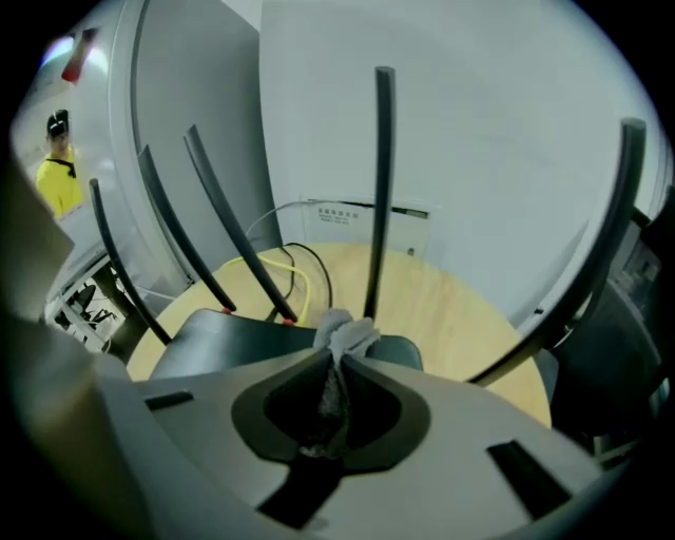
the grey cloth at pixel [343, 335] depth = 0.11 m
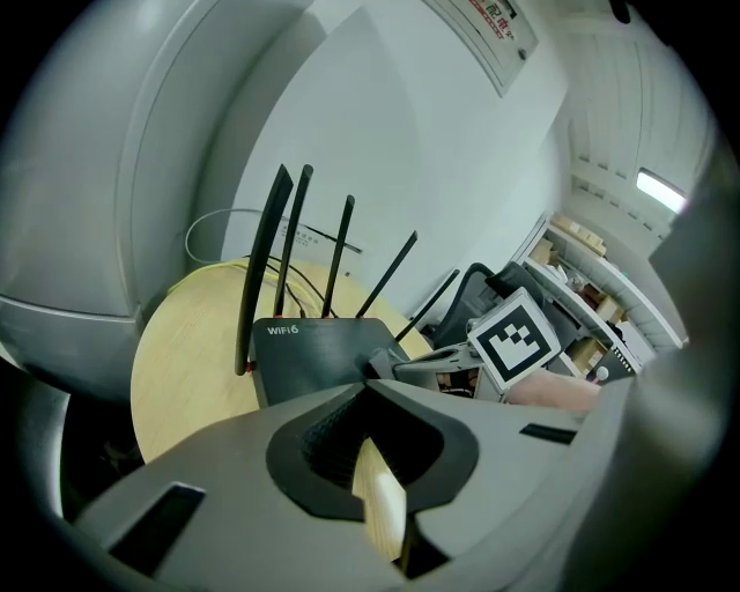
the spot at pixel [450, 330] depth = 0.82 m
